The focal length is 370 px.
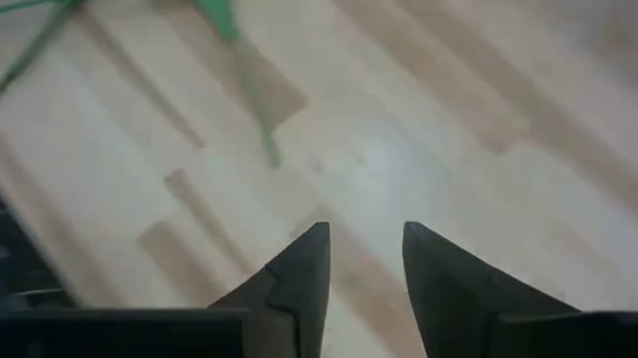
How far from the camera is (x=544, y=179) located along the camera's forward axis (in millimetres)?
297

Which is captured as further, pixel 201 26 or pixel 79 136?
pixel 201 26

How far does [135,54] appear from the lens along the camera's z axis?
0.33 meters

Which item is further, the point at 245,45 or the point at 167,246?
the point at 245,45

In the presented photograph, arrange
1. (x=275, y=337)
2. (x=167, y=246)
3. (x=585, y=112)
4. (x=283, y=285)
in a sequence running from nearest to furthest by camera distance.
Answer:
(x=275, y=337), (x=283, y=285), (x=167, y=246), (x=585, y=112)

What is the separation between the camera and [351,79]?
32.3 cm

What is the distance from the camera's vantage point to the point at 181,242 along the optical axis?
28.2 centimetres

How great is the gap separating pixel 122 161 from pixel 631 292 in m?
0.41

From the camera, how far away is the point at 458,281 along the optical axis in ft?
0.22

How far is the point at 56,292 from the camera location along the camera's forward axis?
260mm

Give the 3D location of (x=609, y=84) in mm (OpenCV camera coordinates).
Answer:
(270, -88, 323)

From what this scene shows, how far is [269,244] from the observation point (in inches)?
11.09

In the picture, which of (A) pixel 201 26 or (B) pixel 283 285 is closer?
(B) pixel 283 285

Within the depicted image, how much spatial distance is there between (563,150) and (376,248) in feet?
0.61

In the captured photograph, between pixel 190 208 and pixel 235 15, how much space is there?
7.32 inches

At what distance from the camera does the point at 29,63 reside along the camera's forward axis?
32.5cm

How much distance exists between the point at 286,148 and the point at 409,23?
0.17m

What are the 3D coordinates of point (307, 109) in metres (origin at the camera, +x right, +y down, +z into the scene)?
(-0.010, -0.060, 0.314)

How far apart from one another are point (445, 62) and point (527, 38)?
8.8 centimetres

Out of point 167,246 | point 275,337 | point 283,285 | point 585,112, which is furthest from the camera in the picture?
point 585,112

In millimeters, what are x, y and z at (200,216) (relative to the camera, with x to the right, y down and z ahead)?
(-92, 29, 288)

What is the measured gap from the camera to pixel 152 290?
27.2 centimetres

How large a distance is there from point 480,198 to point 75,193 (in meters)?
0.32
